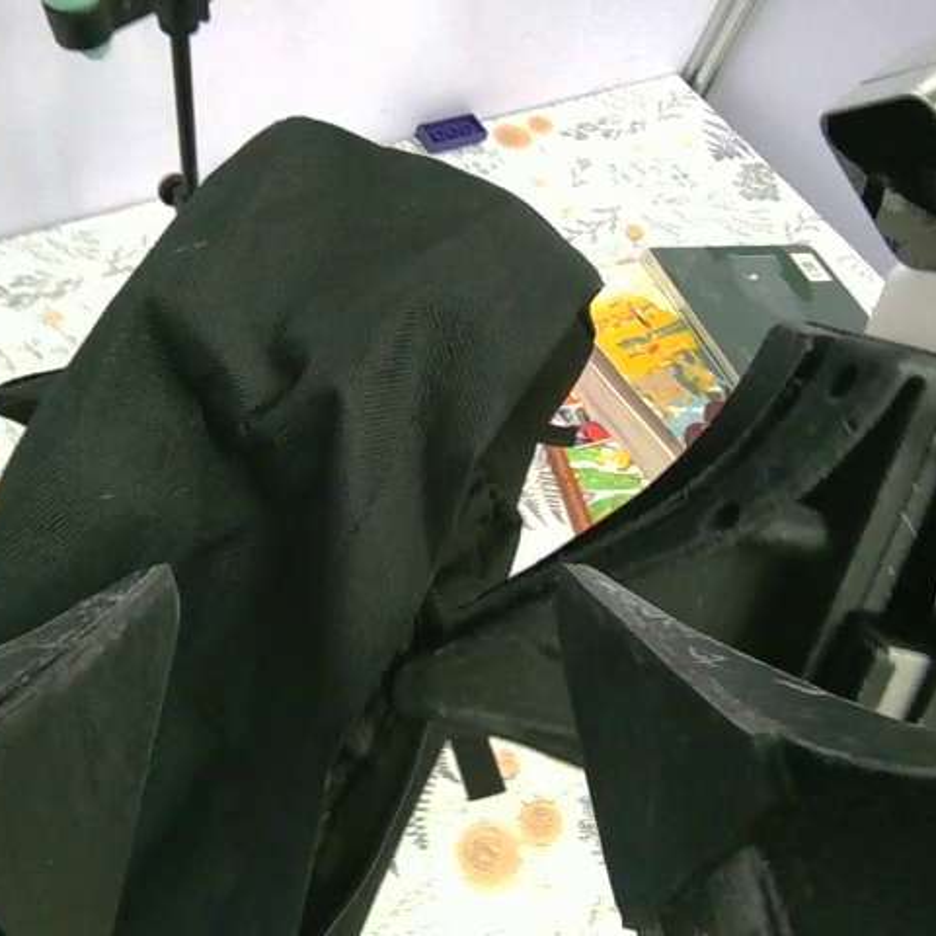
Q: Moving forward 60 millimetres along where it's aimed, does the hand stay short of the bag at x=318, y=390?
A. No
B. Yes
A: A. No
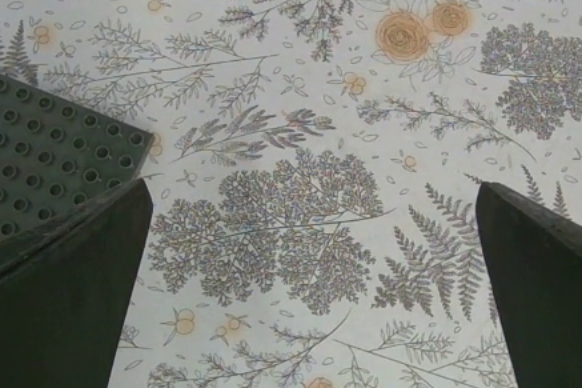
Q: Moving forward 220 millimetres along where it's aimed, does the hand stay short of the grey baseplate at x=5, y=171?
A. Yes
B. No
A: B. No
